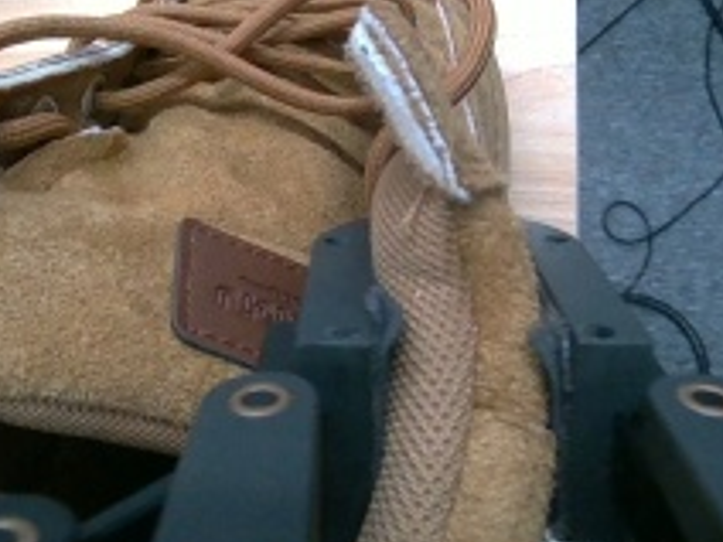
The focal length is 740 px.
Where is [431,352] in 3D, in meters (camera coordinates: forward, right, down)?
(0.081, 0.008, 0.009)

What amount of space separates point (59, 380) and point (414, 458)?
2.04 inches

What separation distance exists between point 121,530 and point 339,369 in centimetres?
2.5

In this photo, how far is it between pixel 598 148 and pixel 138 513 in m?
0.98

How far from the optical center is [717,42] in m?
1.01

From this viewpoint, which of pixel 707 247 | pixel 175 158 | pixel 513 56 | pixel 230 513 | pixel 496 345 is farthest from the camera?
pixel 707 247

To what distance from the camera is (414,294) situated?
0.282 feet

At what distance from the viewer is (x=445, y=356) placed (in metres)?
0.08

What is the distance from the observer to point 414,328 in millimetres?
84

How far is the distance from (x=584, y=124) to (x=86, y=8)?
0.81m

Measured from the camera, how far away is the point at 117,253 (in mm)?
123

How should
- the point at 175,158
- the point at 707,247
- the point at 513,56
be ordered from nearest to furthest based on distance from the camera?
1. the point at 175,158
2. the point at 513,56
3. the point at 707,247

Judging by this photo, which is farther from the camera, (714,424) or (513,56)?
(513,56)

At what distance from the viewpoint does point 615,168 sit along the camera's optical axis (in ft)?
3.13

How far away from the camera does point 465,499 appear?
2.91 inches

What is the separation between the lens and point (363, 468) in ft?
0.25

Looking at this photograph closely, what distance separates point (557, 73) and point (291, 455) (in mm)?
225

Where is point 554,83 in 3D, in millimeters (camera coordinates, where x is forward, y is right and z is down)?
(256, 68, -66)

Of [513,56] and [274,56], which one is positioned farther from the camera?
[513,56]

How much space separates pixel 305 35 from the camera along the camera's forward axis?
0.526 feet

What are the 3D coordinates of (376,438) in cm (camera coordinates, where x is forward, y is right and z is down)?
(7.7, 0.2, 1.7)
